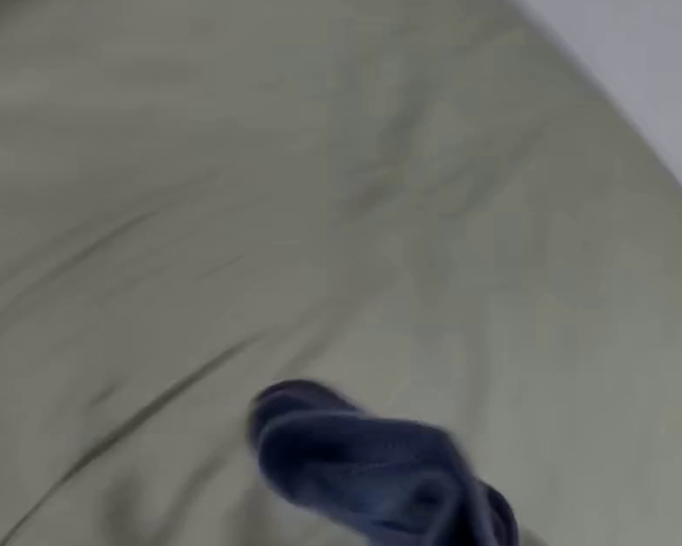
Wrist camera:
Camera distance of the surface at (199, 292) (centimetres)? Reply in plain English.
The distance from the camera to the surface at (199, 292) is 23.4 cm.
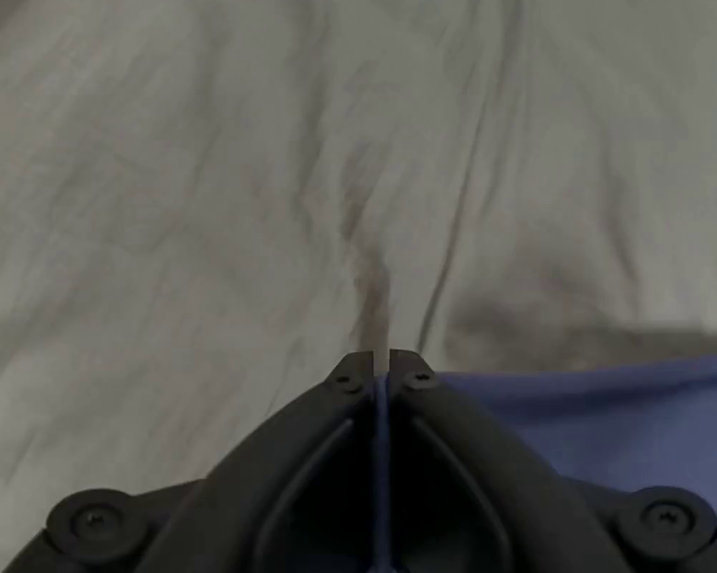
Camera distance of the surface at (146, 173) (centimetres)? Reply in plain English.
The distance from the camera to the surface at (146, 173) is 17.3 cm.
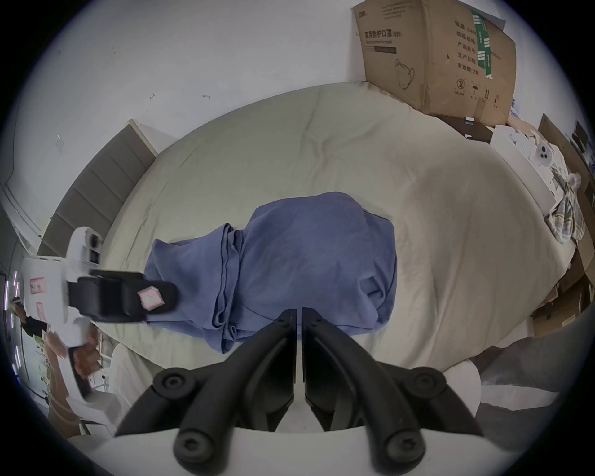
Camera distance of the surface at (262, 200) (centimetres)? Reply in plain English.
The distance from the camera to the surface at (262, 200) is 30.1 cm.
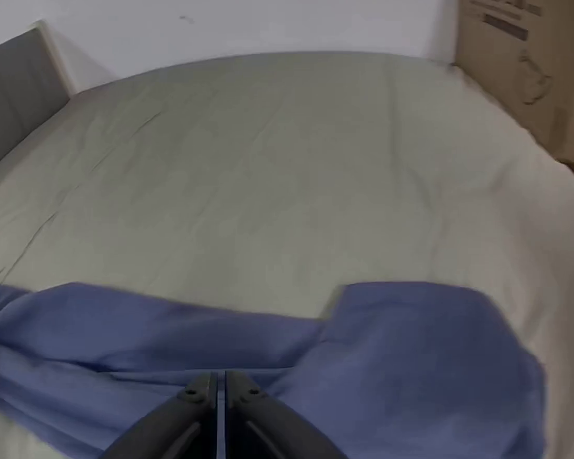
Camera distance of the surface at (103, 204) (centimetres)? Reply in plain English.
The distance from the camera to the surface at (103, 204) is 37.3 cm.
